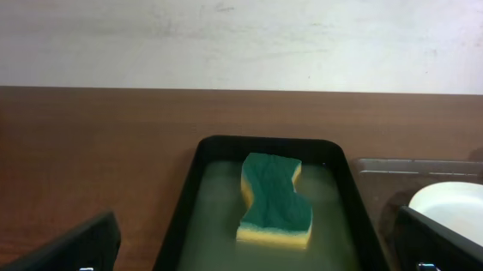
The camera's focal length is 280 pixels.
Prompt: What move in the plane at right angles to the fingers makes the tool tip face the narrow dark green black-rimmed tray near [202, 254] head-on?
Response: That's 5.2 centimetres left and 15.2 centimetres down.

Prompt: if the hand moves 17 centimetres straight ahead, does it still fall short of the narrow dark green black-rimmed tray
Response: no

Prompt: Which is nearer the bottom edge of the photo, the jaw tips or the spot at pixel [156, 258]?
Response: The spot at pixel [156, 258] is nearer the bottom of the photo than the jaw tips.

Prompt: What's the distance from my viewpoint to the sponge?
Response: I'd estimate 26.7 centimetres.

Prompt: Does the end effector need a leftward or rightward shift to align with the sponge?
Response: Right.

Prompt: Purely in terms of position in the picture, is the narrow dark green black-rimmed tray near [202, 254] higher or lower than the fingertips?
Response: In the picture, the narrow dark green black-rimmed tray near [202, 254] appears lower than the fingertips.

